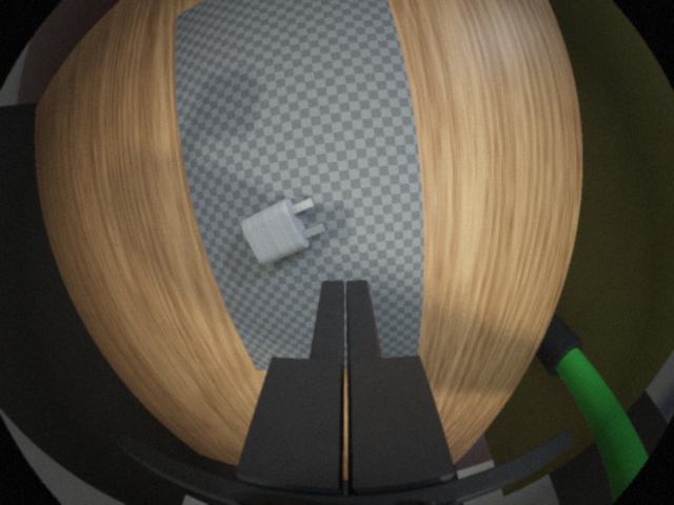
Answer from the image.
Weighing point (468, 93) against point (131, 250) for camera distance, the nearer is point (468, 93).
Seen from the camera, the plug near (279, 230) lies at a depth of 0.175 m.
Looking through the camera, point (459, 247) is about 0.200 m away.
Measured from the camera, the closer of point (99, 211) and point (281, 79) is point (281, 79).
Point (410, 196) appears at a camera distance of 0.184 m.
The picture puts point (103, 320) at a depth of 0.292 m.
